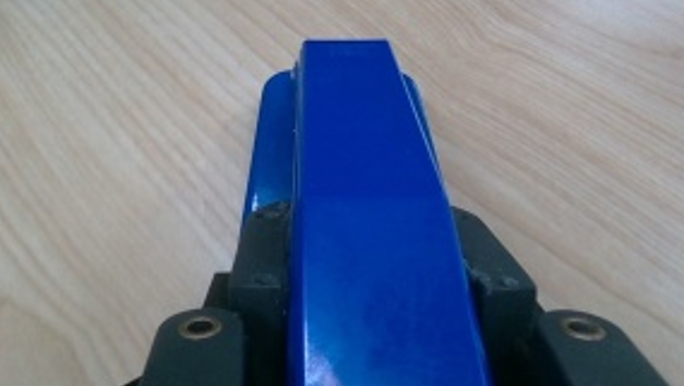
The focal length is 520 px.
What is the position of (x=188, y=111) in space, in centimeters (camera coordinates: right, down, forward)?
(-5.1, -2.7, 17.2)

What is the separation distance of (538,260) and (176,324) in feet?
0.33

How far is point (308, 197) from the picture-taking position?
0.284 feet

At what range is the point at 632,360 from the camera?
0.211 ft

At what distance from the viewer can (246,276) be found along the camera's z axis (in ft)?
0.25

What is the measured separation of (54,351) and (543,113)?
0.515ft

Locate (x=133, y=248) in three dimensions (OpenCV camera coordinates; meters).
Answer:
(-0.057, 0.015, 0.139)

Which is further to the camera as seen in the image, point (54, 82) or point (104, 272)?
point (54, 82)

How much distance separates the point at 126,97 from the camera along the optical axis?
17.6cm

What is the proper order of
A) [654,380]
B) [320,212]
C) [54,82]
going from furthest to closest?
[54,82]
[320,212]
[654,380]

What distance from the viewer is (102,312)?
12.7 centimetres

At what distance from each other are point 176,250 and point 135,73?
79 mm

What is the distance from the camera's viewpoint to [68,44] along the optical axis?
194mm

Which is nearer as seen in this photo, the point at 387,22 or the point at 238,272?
the point at 238,272

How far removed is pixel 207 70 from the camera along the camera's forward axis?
0.604 feet

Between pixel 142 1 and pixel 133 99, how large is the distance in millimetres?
59

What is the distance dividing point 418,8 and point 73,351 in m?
0.17

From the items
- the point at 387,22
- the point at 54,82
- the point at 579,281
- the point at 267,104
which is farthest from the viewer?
the point at 387,22

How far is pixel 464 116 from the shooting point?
171mm

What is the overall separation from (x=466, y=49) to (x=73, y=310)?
153 mm

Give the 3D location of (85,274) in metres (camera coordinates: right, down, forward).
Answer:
(-0.068, 0.022, 0.134)

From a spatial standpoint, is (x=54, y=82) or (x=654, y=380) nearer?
(x=654, y=380)

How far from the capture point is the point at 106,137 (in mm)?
165
